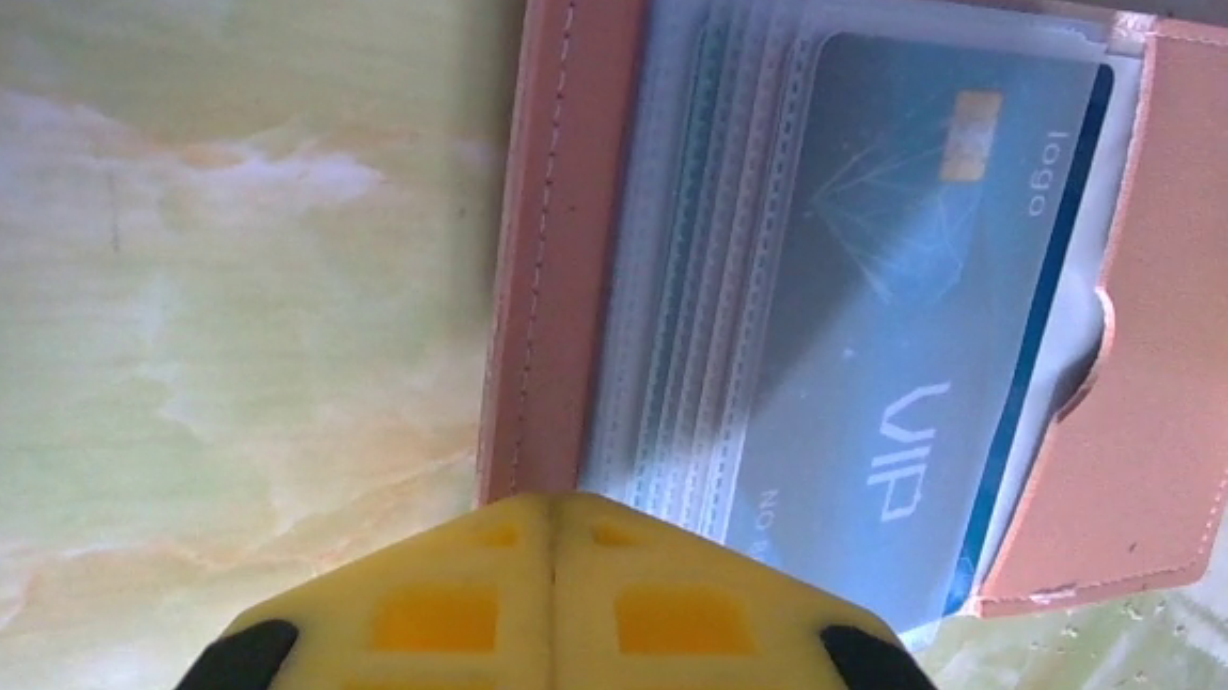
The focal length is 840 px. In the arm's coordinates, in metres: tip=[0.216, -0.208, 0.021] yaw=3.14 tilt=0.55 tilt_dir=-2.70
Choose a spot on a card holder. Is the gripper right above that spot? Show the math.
Card holder: at (1092, 535)
Going straight down, the gripper lands at: (541, 472)
Error right in the picture ~ 0.105 m
Error up in the picture ~ -0.039 m
Picture right, in the arm's axes = (cos(yaw), sin(yaw)) = (cos(3.14), sin(3.14)) = (-1.000, 0.002)
Picture up, in the arm's axes = (-sin(yaw), cos(yaw)) = (-0.002, -1.000)
Move = error right * picture right + error up * picture up = 0.105 * (-1.000, 0.002) + (-0.039) * (-0.002, -1.000) = (-0.105, 0.039) m
Goal = tip + move = (0.216, -0.208) + (-0.105, 0.039) = (0.111, -0.169) m
Distance to move = sqrt((-0.105)**2 + 0.039**2) = 0.112 m
Lined up (within 0.02 m)? 0.112 >= 0.02, so no
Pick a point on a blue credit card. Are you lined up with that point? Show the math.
Blue credit card: at (932, 208)
Going straight down, the gripper lands at: (541, 472)
Error right in the picture ~ 0.047 m
Error up in the picture ~ 0.029 m
Picture right, in the arm's axes = (cos(yaw), sin(yaw)) = (cos(3.14), sin(3.14)) = (-1.000, 0.002)
Picture up, in the arm's axes = (-sin(yaw), cos(yaw)) = (-0.002, -1.000)
Move = error right * picture right + error up * picture up = 0.047 * (-1.000, 0.002) + 0.029 * (-0.002, -1.000) = (-0.047, -0.029) m
Goal = tip + move = (0.216, -0.208) + (-0.047, -0.029) = (0.169, -0.237) m
Distance to move = sqrt((-0.047)**2 + (-0.029)**2) = 0.055 m
Lined up (within 0.02 m)? 0.055 >= 0.02, so no
